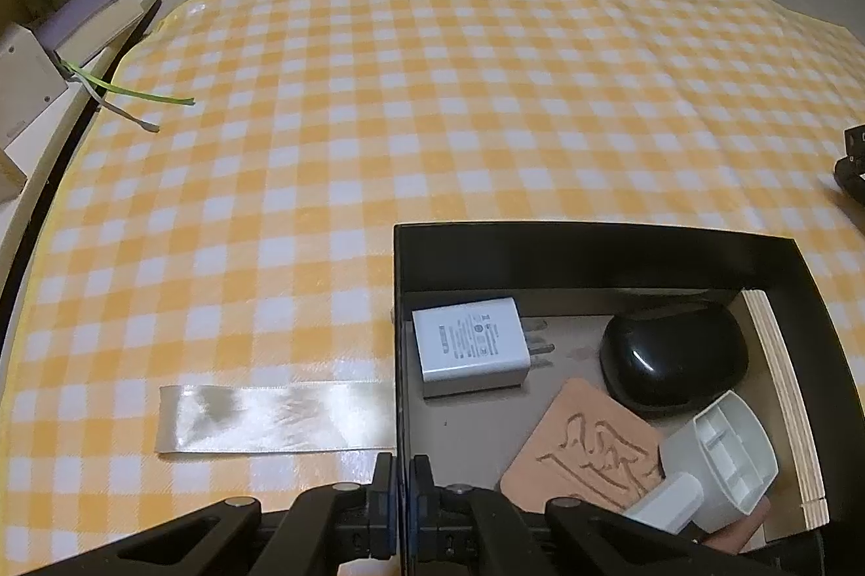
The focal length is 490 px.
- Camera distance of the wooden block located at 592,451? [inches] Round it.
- It's about 7 inches away.
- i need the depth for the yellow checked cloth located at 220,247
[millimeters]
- About 265 millimeters.
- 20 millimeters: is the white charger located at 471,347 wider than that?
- Yes.
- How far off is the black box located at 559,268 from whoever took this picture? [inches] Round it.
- About 8 inches.
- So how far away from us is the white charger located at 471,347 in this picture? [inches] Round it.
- It's 8 inches away.
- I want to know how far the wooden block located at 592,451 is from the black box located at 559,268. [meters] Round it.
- Estimated: 0.08 meters.
